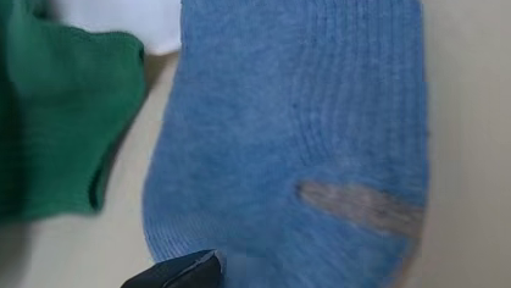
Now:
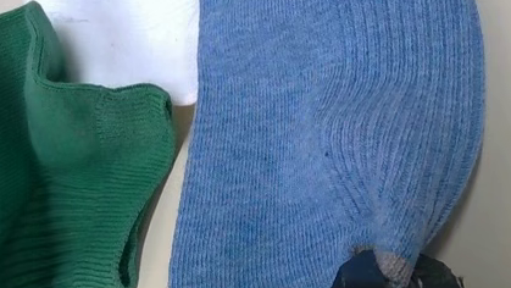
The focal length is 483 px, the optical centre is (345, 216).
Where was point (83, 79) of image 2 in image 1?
[64, 20]
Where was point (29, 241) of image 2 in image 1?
[5, 163]
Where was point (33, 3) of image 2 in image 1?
out of view
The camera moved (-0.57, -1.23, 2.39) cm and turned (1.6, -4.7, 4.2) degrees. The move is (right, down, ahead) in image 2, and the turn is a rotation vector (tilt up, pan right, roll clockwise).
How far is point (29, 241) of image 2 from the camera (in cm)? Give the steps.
Same point in image 1: (5, 163)
Lens distortion: too large to triangulate
Estimated depth ≈ 14.0 cm
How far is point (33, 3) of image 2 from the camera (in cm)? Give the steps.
Same point in image 1: out of view, so can't triangulate
Estimated depth ≈ 14.6 cm
